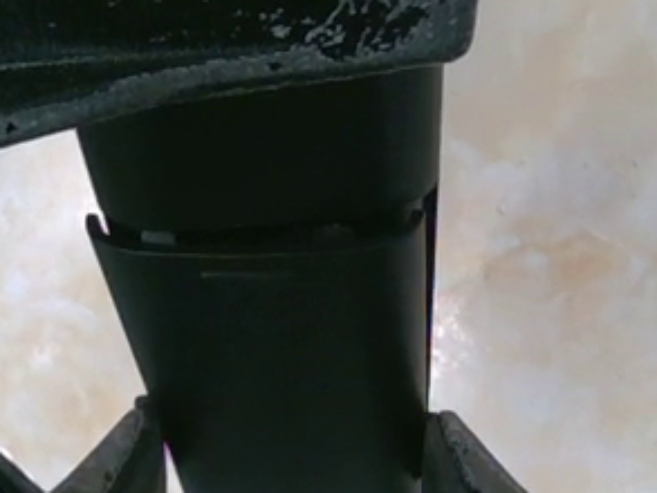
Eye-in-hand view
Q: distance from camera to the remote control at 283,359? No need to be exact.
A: 5 inches
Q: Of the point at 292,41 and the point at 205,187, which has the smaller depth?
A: The point at 292,41
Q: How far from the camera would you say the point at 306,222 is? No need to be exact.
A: 4 inches
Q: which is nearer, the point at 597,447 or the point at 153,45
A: The point at 153,45
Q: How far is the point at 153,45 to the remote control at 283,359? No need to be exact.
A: 2 inches
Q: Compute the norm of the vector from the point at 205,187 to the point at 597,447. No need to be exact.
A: 9 inches
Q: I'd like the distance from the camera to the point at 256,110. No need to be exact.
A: 4 inches
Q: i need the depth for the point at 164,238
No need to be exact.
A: 5 inches
